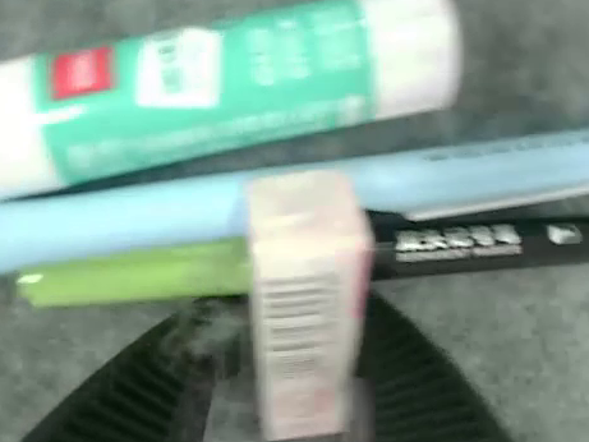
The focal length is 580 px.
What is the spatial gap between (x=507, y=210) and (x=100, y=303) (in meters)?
0.086

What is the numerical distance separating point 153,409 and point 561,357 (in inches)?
4.17

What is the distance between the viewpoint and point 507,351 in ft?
0.476

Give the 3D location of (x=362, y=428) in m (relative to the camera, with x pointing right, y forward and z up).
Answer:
(0.010, 0.091, -0.032)

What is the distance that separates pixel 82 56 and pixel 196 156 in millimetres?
26

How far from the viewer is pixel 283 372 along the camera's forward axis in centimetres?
11.0

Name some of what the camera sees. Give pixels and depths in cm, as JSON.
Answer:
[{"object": "green pen", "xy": [122, 280], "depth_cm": 10.4}, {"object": "blue pen", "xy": [122, 222], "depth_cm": 10.1}]

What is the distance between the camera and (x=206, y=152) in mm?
106

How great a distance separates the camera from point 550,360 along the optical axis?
0.149m

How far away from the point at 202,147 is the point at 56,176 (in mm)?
26

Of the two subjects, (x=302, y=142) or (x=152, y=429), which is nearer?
(x=152, y=429)

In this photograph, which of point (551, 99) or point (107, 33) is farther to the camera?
point (551, 99)

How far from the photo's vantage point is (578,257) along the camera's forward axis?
4.74 inches

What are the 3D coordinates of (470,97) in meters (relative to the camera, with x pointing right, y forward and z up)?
(0.034, 0.113, 0.024)

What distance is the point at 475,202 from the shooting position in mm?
112

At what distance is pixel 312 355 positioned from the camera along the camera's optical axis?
107 millimetres

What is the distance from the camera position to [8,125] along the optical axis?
0.306ft
